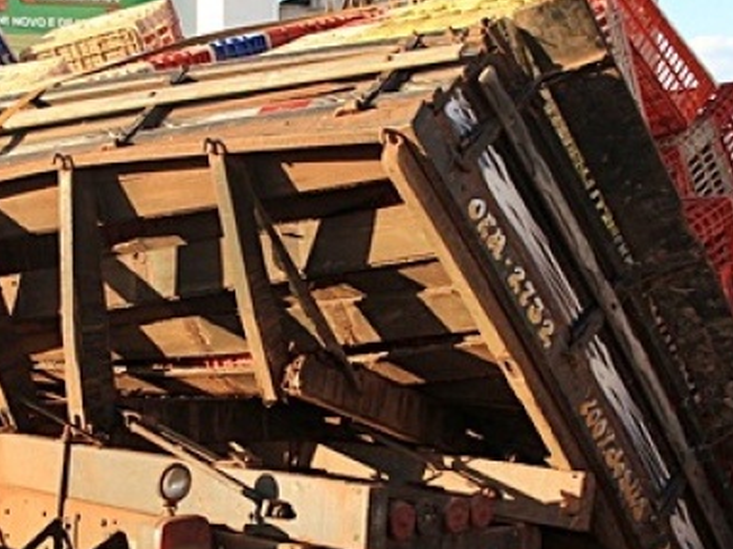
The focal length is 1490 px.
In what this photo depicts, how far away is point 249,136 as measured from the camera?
4.40 m

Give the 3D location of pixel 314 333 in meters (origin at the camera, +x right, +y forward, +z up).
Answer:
(-0.17, 4.79, -0.19)

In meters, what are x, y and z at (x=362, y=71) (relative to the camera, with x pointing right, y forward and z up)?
(-0.01, 4.50, 0.61)

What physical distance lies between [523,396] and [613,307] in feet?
1.74

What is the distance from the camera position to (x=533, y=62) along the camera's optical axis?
4612mm

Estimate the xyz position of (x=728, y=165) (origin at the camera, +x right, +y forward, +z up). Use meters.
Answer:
(1.50, 6.33, 0.45)

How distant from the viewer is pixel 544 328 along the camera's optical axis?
4.50 meters

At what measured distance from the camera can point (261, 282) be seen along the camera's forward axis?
181 inches

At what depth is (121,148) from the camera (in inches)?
185

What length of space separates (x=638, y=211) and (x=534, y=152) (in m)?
0.51

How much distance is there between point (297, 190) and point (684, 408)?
1676 millimetres

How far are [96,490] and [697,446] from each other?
2096 millimetres

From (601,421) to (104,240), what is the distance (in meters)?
1.79

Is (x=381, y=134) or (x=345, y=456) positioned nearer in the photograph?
(x=381, y=134)

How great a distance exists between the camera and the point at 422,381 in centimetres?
510

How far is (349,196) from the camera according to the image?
14.9 ft

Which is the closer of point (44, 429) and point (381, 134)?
point (381, 134)

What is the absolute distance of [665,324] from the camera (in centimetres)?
514

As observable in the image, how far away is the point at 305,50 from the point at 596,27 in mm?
987

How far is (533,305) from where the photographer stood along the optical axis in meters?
4.47
